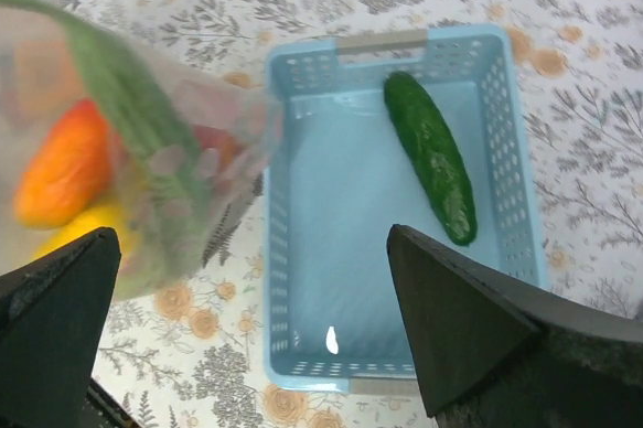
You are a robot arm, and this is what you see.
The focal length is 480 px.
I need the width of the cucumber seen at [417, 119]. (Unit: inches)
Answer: 1.6 in
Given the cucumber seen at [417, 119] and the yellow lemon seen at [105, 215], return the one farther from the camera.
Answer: the cucumber
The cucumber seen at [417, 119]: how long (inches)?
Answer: 6.7 in
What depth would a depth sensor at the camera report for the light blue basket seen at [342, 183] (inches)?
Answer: 18.9 in
